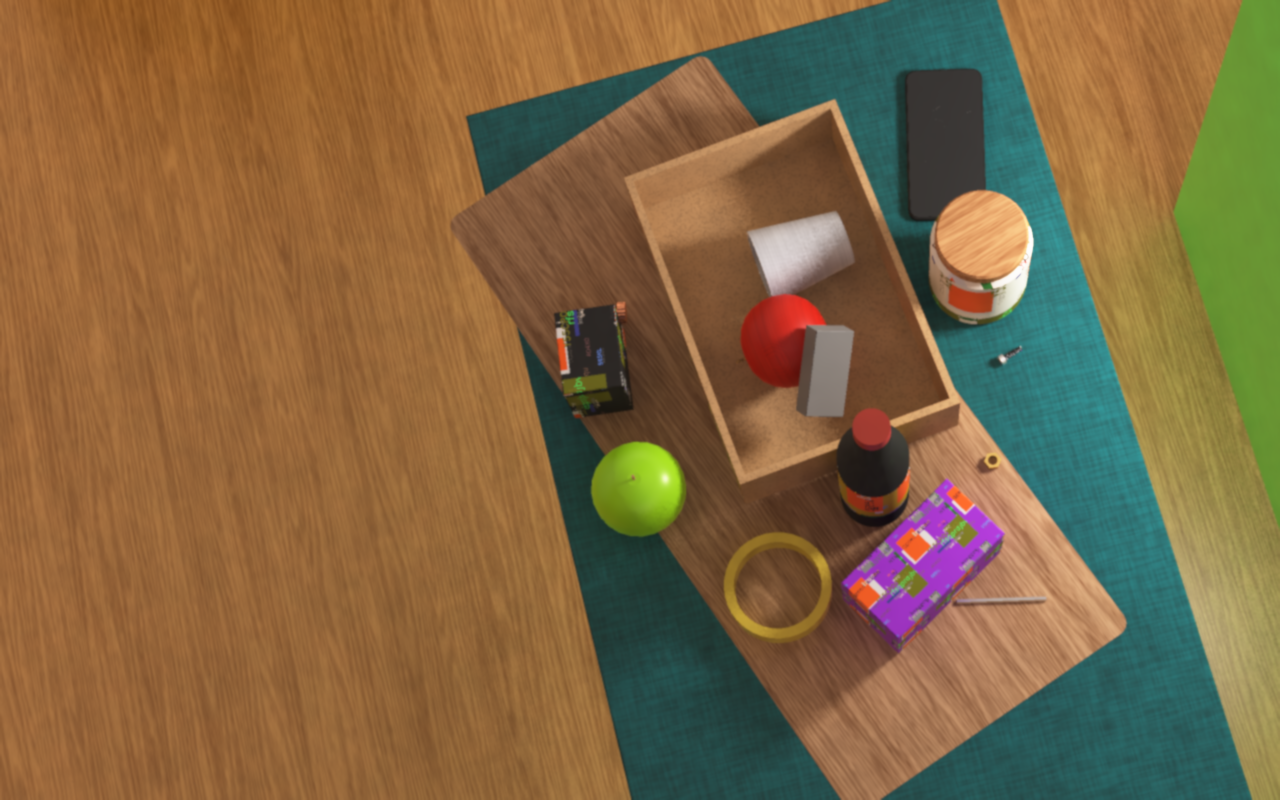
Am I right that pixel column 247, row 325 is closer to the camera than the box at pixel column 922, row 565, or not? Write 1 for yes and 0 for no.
0
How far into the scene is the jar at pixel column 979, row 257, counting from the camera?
roughly 6.5 ft
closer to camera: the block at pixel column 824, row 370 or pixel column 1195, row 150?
the block at pixel column 824, row 370
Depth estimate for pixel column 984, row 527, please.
roughly 6.4 ft
